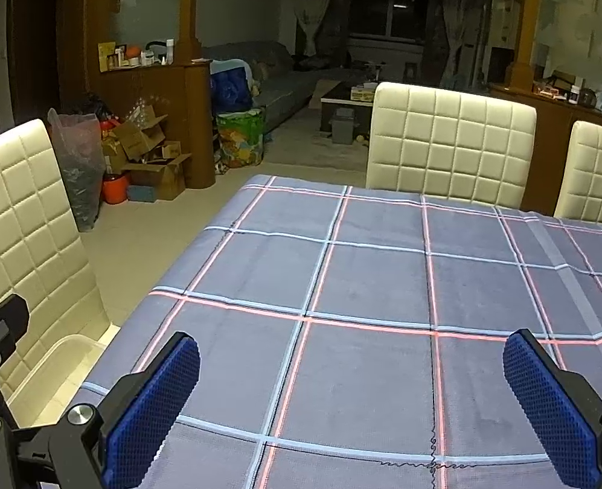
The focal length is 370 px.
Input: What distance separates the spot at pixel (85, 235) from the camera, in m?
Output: 2.021m.
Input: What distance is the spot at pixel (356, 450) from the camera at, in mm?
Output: 285mm.
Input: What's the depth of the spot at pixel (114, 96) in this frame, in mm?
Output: 2254mm.
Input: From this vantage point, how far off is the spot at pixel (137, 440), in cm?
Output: 7.5cm.
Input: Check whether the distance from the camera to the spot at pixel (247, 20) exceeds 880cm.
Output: No.
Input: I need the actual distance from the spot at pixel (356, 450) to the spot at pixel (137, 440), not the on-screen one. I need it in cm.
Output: 26.1cm.
